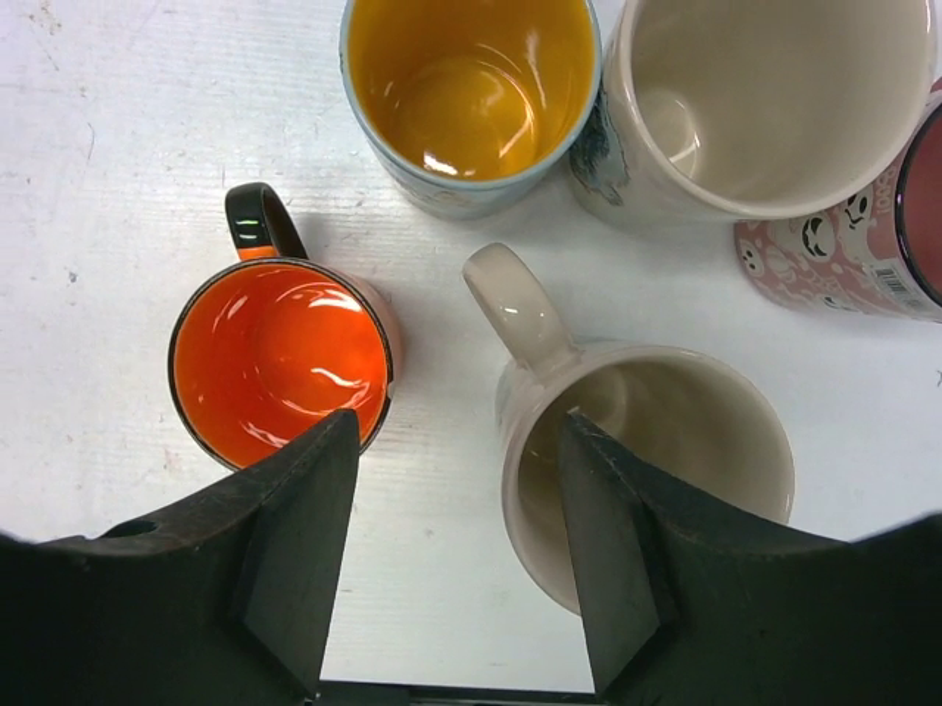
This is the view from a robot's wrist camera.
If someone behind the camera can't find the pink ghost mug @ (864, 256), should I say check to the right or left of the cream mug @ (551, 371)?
Right.
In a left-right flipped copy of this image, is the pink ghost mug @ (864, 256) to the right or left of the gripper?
Left.
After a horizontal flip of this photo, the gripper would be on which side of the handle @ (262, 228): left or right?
Left.
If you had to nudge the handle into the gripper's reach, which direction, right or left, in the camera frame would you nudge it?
Right.
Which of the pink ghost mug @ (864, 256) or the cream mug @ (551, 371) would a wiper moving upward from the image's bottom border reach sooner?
The cream mug.
